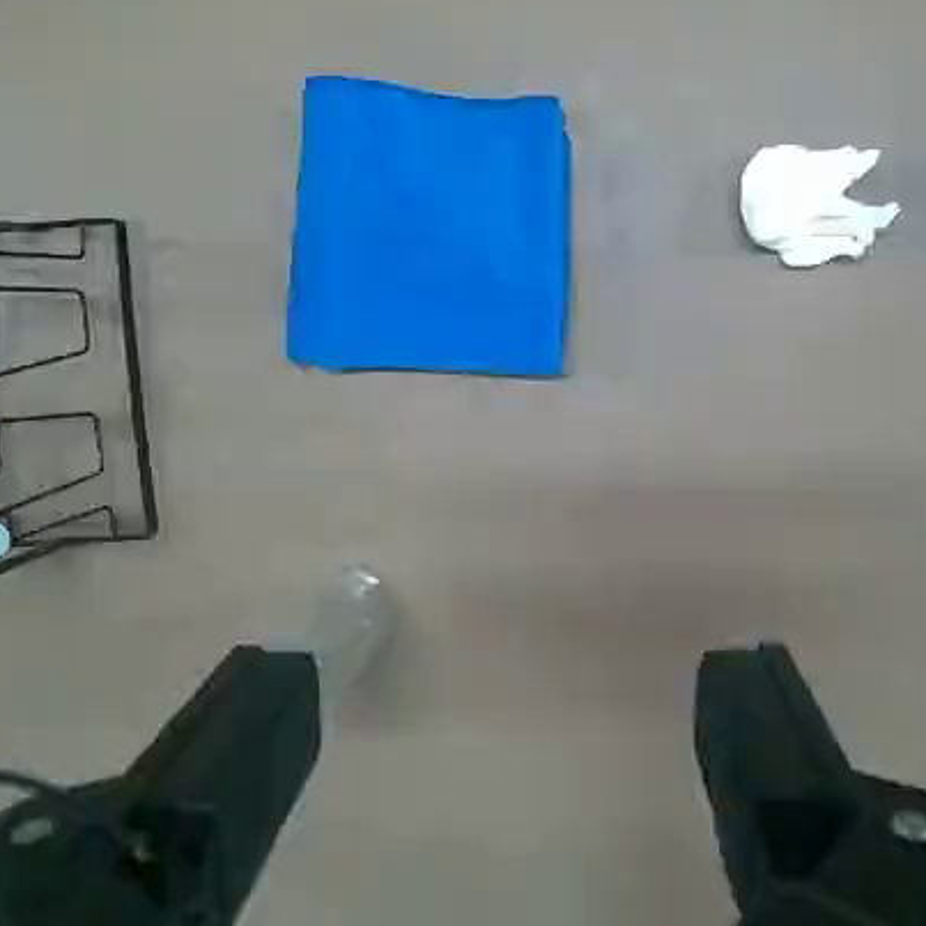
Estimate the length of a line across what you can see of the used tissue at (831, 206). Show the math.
Actual size ≈ 10.6 cm
Edge pixels: (741, 206), (897, 206)
Size in pixels = 897 − 741 = 156 px
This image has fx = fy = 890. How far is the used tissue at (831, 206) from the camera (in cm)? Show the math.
Distance = focal length × actual size / size in pixels = 890 × 10.6 / 156 = 60.5 cm
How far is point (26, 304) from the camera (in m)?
0.63
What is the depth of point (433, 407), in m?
0.62
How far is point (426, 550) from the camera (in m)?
0.63
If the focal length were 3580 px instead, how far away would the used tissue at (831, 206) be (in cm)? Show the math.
Distance = focal length × actual size / size in pixels = 3580 × 10.6 / 156 = 243.3 cm
